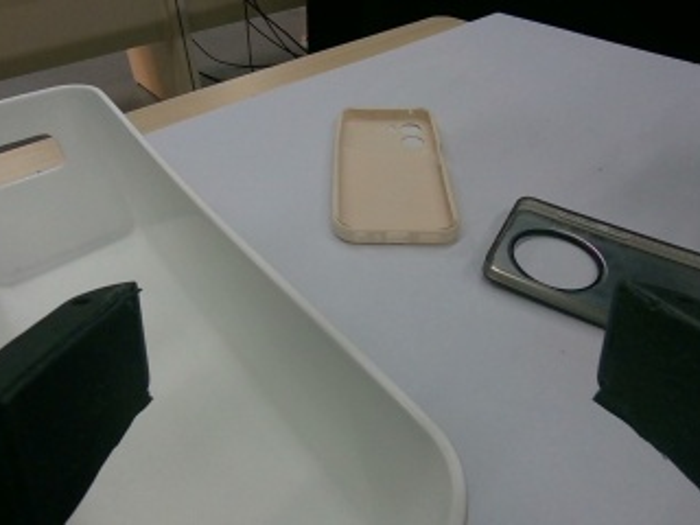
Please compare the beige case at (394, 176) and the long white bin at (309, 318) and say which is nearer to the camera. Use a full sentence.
Of the two, the beige case at (394, 176) and the long white bin at (309, 318), the one nearest the camera is the long white bin.
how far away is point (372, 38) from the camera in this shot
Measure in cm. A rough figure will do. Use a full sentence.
From the viewpoint of this photo, point (372, 38) is 64 centimeters away.
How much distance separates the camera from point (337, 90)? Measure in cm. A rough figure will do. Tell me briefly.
The depth of point (337, 90) is 47 centimeters.
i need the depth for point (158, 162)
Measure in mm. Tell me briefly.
Point (158, 162) is at a depth of 196 millimeters.
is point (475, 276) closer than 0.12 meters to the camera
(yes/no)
No
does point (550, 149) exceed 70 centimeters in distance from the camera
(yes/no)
No
